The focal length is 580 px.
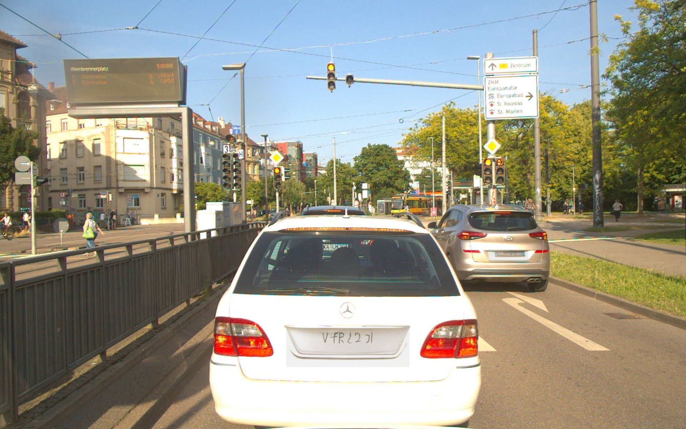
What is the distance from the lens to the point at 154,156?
248 ft

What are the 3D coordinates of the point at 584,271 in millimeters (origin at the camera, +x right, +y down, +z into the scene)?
(5316, 1307, 12983)

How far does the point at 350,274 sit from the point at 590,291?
8.66 meters

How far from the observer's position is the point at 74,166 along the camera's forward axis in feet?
249

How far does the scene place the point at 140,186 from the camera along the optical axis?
243 ft

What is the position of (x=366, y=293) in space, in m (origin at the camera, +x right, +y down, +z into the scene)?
(0.10, 0.45, 3.34)

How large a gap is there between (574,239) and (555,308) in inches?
580

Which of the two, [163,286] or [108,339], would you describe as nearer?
[108,339]

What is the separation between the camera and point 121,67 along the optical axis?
8309 mm

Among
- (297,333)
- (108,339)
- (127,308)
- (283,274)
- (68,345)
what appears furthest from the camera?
(127,308)

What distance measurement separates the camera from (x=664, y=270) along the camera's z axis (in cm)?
1193

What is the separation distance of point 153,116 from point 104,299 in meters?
4.28

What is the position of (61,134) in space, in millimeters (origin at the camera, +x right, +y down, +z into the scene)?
(-38264, -9736, 76999)

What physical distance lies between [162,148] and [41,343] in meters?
79.0

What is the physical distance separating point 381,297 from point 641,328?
19.4 feet

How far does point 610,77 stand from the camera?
25203mm

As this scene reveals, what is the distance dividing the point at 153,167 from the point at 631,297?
240 feet

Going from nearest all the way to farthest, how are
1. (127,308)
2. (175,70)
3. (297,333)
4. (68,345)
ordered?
(297,333), (68,345), (127,308), (175,70)

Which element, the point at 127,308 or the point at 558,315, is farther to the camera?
the point at 558,315

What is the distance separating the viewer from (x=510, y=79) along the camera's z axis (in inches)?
747

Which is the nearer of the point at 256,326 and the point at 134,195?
the point at 256,326

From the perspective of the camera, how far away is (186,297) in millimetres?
7573

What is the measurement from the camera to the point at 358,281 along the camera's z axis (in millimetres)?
3441
